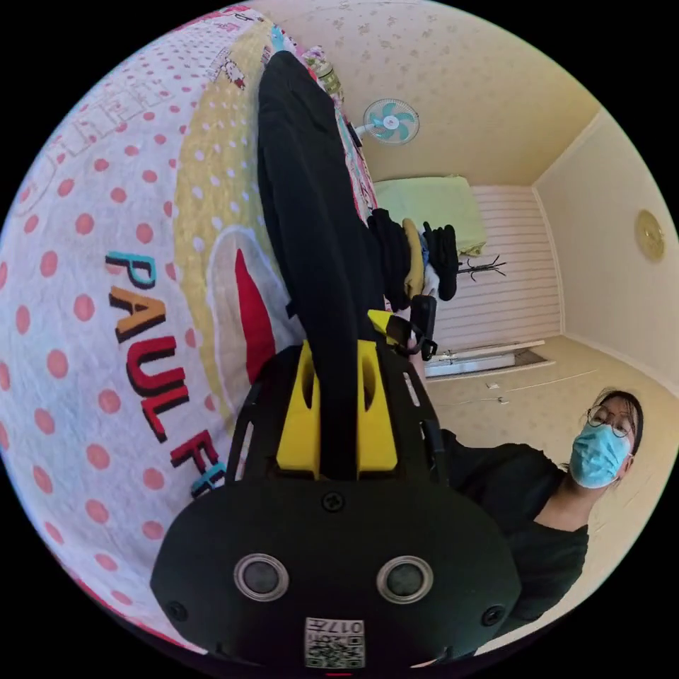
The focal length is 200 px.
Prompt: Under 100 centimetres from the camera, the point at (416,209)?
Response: No

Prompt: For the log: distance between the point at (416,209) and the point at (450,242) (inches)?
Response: 51.9 inches

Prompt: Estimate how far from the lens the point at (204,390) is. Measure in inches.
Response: 3.0 inches

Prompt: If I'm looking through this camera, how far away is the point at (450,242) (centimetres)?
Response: 62.8 centimetres

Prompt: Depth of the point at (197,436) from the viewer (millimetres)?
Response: 67 millimetres

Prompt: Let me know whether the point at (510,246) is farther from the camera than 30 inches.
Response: Yes

